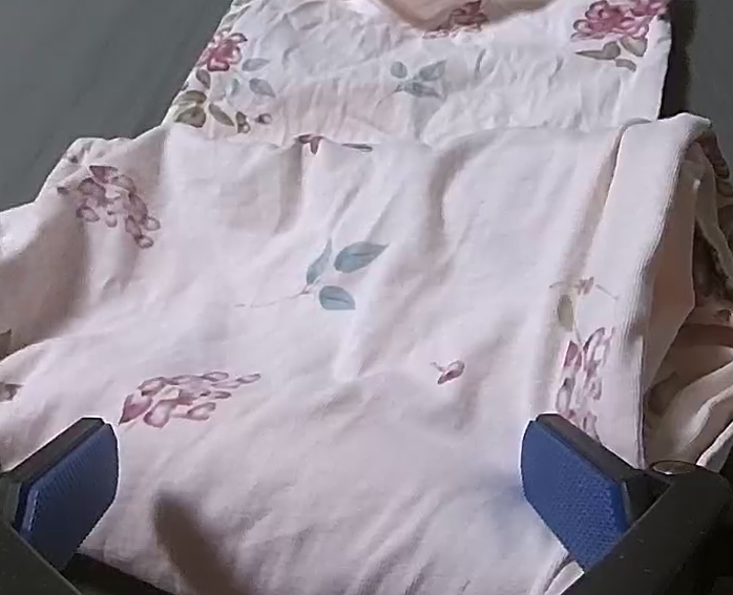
the pink flowered shirt at (354,290) camera range: 203 millimeters
distance camera to point (211,339): 205 millimeters
measured depth of point (255,270): 225 millimeters
depth at point (182,461): 169 millimeters
Euclidean distance the pink flowered shirt at (354,290) to point (15,383): 91 millimeters
camera proximity point (15,383) vs point (201,318): point (15,383)
